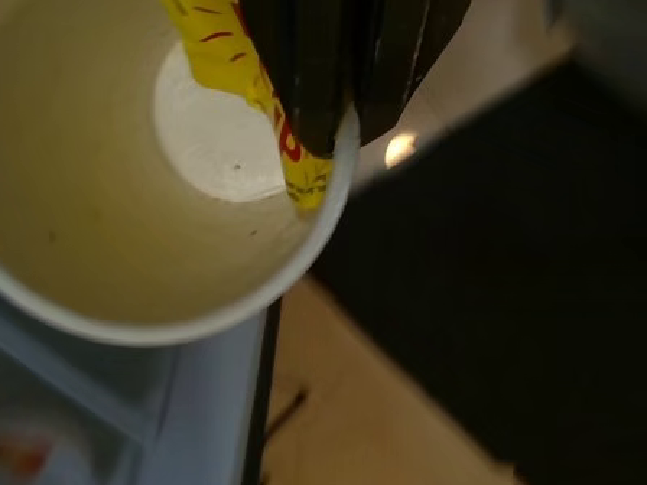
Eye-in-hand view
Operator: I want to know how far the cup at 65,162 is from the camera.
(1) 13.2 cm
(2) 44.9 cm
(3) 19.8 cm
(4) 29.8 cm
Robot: (1) 13.2 cm
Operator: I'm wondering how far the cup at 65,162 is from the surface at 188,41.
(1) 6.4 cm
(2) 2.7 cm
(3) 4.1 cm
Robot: (3) 4.1 cm
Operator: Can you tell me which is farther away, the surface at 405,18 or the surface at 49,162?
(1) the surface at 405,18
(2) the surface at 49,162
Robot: (2) the surface at 49,162
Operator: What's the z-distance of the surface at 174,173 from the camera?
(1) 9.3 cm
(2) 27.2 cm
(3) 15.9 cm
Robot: (3) 15.9 cm
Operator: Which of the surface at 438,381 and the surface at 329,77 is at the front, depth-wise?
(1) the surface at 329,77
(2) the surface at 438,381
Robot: (1) the surface at 329,77
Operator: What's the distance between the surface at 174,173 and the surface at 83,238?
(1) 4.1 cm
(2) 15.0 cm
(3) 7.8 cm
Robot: (1) 4.1 cm
